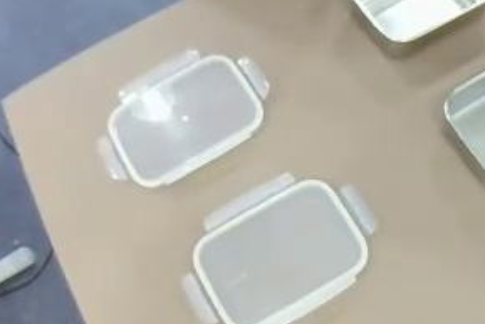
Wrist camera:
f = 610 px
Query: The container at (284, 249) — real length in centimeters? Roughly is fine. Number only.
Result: 24
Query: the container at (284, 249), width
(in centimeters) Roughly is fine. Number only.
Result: 16
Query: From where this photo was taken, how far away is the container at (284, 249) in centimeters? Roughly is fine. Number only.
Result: 71
